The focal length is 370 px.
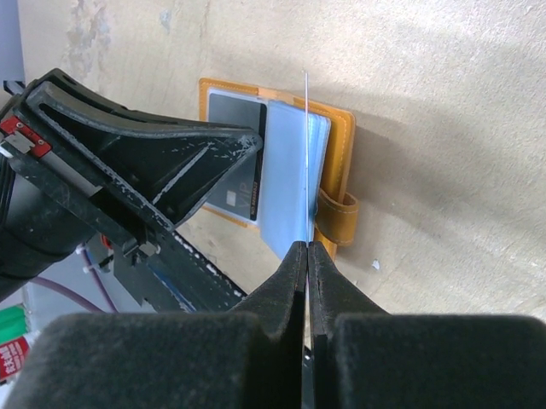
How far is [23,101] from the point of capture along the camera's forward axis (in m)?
0.18

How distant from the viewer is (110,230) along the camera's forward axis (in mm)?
208

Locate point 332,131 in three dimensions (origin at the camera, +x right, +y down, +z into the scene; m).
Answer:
(0.031, -0.038, 0.191)

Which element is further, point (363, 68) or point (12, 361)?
point (12, 361)

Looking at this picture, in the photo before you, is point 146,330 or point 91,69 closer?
point 146,330

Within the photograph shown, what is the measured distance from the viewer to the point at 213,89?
275mm

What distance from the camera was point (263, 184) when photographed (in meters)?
0.25

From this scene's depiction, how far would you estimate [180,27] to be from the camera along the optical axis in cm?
29.7

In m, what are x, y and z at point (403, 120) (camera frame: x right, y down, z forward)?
(0.068, -0.044, 0.187)

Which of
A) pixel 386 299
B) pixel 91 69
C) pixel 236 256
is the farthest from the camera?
pixel 91 69

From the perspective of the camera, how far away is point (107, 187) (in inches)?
8.00

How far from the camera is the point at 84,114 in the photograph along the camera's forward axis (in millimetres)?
192

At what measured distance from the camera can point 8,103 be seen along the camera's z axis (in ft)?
0.65

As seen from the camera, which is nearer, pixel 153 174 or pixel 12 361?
pixel 153 174

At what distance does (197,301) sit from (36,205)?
195mm

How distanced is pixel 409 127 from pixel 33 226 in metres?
0.20

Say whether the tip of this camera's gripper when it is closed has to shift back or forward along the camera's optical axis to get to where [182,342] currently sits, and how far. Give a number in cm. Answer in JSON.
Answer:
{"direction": "back", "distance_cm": 11.5}

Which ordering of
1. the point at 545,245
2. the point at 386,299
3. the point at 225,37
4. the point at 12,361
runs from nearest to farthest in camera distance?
the point at 545,245
the point at 386,299
the point at 225,37
the point at 12,361

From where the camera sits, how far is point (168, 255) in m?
0.39

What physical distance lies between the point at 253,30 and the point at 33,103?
134 millimetres

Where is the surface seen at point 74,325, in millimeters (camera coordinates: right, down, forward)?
(-18, 11, 36)

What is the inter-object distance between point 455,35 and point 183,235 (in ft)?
0.93

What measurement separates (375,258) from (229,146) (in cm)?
11.3

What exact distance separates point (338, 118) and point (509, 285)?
0.12 meters

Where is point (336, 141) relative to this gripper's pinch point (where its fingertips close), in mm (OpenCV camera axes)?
(19, -51, 43)

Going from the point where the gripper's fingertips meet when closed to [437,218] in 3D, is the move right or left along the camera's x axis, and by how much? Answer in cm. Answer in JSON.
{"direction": "right", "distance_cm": 7.2}

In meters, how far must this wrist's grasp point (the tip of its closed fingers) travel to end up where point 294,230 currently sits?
0.07
